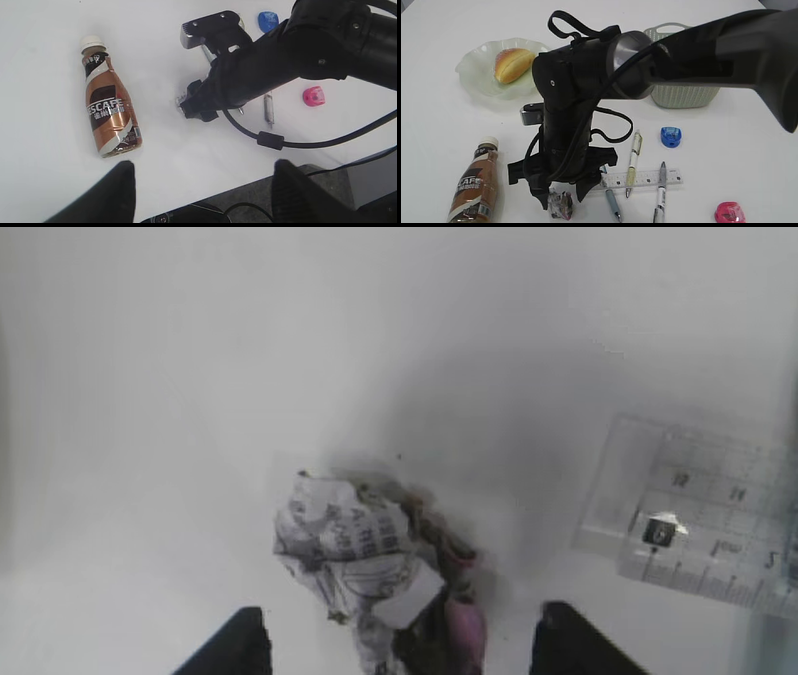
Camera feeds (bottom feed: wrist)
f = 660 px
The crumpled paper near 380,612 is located 0.5 cm from the end effector's fingertips.
